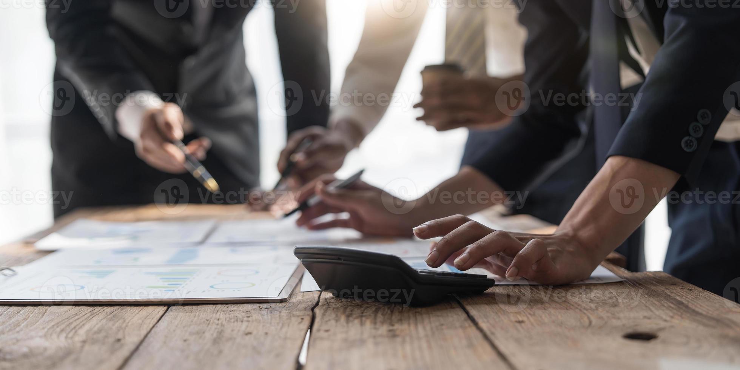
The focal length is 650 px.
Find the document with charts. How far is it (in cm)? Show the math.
Pixel: (125, 234)
Opposite edges: (35, 244), (212, 228)
Size in the image = sqrt((212 - 35)^2 + (244 - 228)^2) = 178 px
Actual size ≈ 23.6 cm
Depth = focal length * actual size / size in the image = 650 * 23.6 / 178 = 86.2 cm
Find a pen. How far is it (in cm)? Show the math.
Pixel: (329, 186)
Opposite edges: (282, 217), (364, 170)
Size in the image = sqrt((364 - 282)^2 + (217 - 170)^2) = 95 px
Actual size ≈ 12.9 cm
Depth = focal length * actual size / size in the image = 650 * 12.9 / 95 = 88.3 cm
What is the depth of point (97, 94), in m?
1.125
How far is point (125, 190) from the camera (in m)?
1.262
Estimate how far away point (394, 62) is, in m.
1.252
